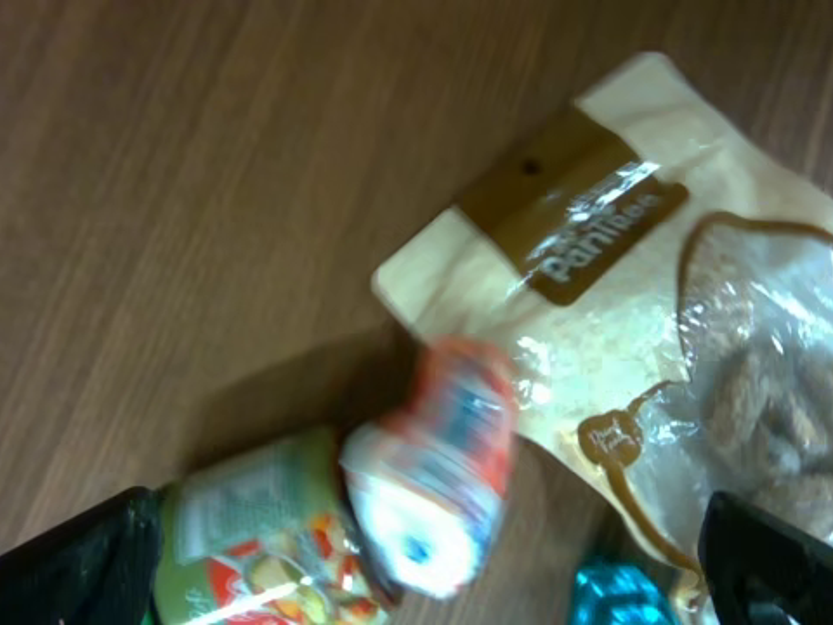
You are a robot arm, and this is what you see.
**Question:** how much to move the arm left or right and up or down so it lines up with the green-labelled jar at <254, 539>
A. 2.0 inches left / 2.2 inches up
B. 2.0 inches right / 2.2 inches up
C. 2.0 inches left / 2.2 inches down
D. 2.0 inches right / 2.2 inches down
**Answer:** C

**Question:** How should I move, left or right, to get my gripper in line with the tan pouch at <714, 349>?
A. right
B. left
**Answer:** A

**Question:** Tell me how much farther the gripper must advance to line up with the tan pouch at <714, 349>.
A. 4.2 inches
B. 9.1 inches
C. 0.9 inches
D. 1.9 inches
**Answer:** A

**Question:** how far r the fingers from the small red-and-white bottle at <436, 453>
A. 2.7 inches
B. 11.3 inches
C. 5.5 inches
D. 23.3 inches
**Answer:** A

